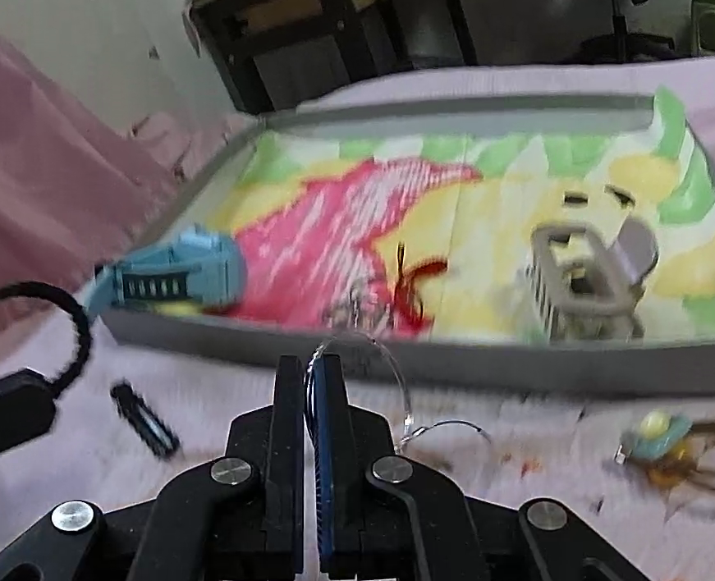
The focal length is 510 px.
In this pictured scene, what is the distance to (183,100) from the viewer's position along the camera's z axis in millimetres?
985

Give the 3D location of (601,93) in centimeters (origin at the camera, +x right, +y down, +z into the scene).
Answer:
(18.8, -14.2, 32.9)

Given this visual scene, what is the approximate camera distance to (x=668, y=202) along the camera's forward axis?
0.259 m

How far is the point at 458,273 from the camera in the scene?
0.260 metres

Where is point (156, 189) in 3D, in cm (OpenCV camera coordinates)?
(-30.4, -15.1, 71.2)

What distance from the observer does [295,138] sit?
1.377ft

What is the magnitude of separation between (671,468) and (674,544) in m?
0.028

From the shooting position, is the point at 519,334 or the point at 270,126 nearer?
the point at 519,334

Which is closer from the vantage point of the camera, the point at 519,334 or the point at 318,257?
the point at 519,334

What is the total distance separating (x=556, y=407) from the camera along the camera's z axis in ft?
0.611

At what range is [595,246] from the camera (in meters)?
0.202

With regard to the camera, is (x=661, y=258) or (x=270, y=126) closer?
(x=661, y=258)

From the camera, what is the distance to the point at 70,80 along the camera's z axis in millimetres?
734

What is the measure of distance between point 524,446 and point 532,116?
0.880 ft

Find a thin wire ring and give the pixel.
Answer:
[396, 386]

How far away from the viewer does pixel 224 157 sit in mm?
386

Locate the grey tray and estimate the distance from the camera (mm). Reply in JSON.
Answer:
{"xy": [458, 373], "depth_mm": 198}

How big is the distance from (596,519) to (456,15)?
2043 millimetres

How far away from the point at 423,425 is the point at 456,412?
0.015m
